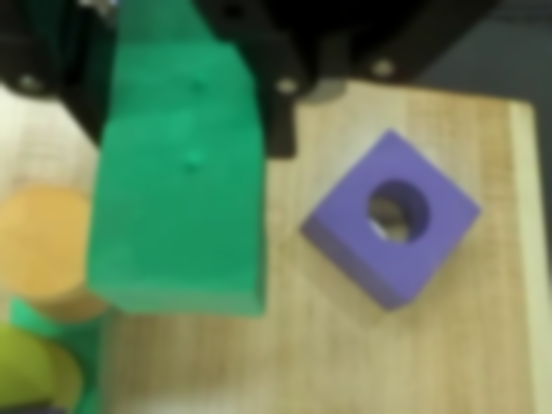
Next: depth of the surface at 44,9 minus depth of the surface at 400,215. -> -0.296m.
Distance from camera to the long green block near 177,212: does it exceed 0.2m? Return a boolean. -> False
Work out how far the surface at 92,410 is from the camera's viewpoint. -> 0.277m.
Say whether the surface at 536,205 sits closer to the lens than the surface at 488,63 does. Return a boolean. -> True
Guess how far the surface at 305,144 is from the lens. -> 0.406m.
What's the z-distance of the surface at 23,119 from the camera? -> 0.381m.
